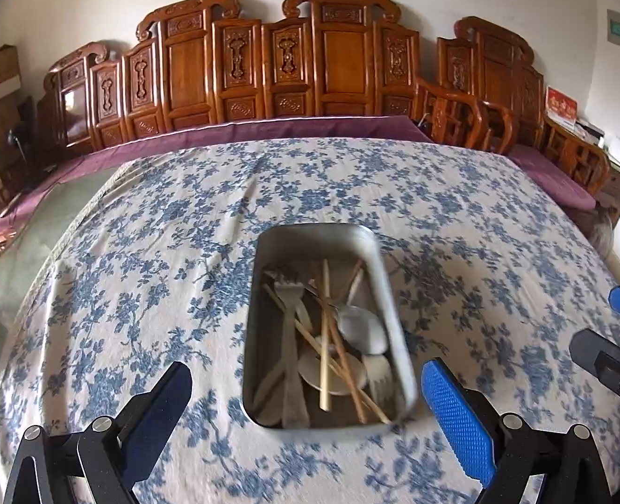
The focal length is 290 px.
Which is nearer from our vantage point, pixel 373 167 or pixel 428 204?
pixel 428 204

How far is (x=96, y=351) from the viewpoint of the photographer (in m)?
0.243

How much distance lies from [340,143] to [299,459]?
1.998 feet

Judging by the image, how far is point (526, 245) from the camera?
375mm

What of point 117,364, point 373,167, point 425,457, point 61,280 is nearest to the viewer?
point 425,457

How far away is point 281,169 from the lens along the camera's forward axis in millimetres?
526

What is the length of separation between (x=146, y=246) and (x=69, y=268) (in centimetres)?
15.0

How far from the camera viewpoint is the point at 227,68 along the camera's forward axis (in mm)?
1059

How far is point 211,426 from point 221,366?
2.33 inches

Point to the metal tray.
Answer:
(261, 263)

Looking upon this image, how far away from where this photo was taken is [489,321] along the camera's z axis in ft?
0.897

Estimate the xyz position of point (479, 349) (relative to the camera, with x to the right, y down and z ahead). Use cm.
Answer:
(17.7, 9.7, 24.8)

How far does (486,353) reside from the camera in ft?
0.800

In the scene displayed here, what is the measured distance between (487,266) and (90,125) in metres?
1.747

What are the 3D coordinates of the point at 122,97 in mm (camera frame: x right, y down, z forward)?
(-923, -803, 1059)

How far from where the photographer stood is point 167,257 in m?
0.350

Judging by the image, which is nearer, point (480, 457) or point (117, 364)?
point (480, 457)

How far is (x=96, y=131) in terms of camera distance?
3.653 feet
